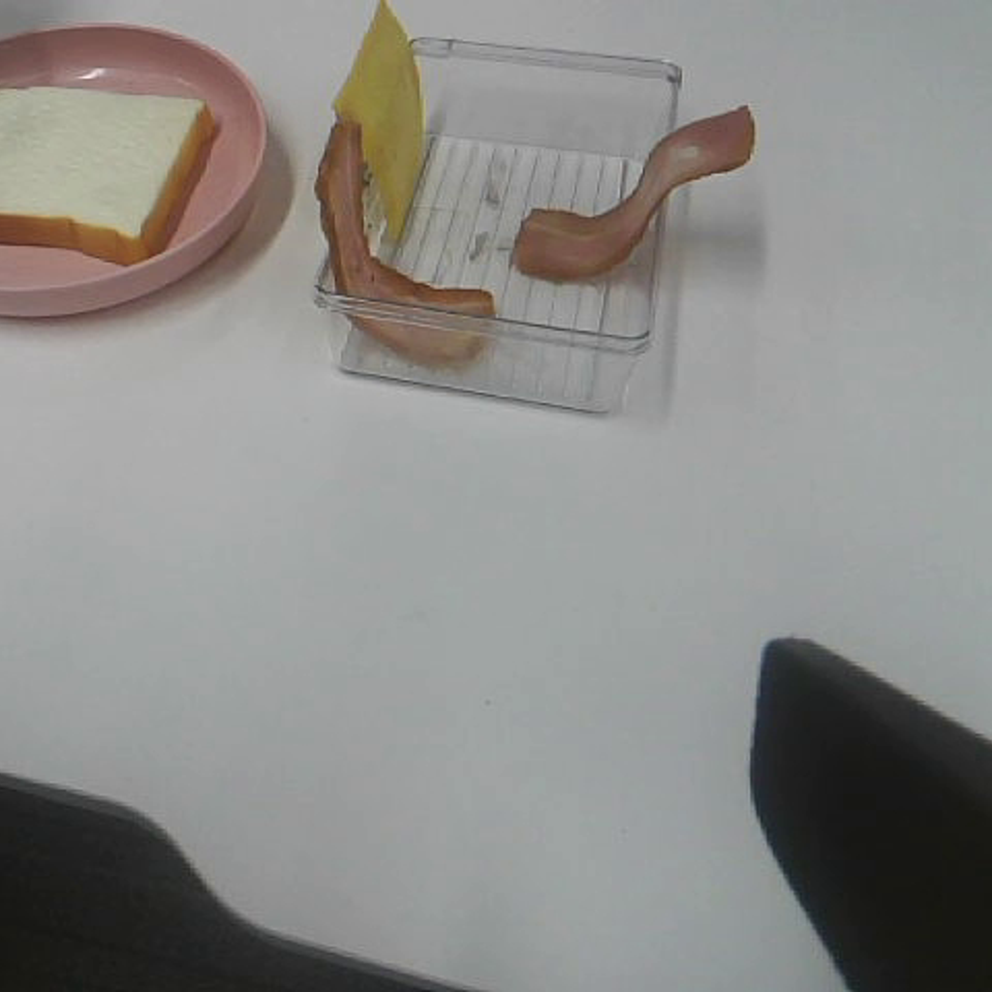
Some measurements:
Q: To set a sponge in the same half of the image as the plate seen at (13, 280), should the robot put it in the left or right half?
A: left
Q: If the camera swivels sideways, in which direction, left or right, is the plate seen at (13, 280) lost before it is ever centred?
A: right
